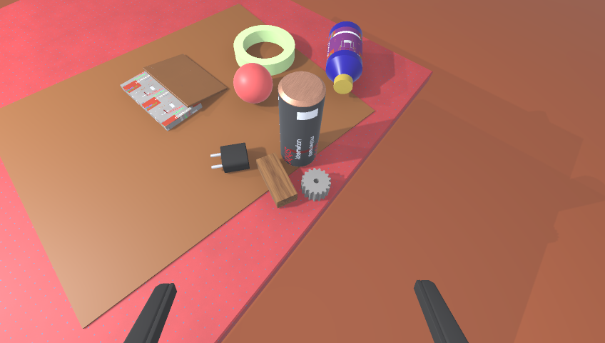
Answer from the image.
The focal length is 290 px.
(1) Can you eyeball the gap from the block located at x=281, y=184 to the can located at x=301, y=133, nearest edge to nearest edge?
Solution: 9 mm
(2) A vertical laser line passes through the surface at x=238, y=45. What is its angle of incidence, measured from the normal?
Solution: 0°
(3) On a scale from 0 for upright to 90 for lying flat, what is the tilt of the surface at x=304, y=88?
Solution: 90°
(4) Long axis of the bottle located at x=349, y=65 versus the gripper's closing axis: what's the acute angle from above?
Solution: 83°
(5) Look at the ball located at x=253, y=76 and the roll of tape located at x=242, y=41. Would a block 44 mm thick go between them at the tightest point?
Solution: no
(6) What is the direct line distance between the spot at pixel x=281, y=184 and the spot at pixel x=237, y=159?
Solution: 69 mm
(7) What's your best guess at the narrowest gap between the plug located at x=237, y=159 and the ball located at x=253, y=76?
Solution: 75 mm
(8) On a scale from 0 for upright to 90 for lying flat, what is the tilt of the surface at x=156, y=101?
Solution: 90°
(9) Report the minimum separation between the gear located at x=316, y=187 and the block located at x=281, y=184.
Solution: 11 mm
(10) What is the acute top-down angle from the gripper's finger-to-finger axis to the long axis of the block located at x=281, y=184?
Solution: 64°
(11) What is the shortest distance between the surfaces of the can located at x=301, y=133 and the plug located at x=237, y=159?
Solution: 48 mm
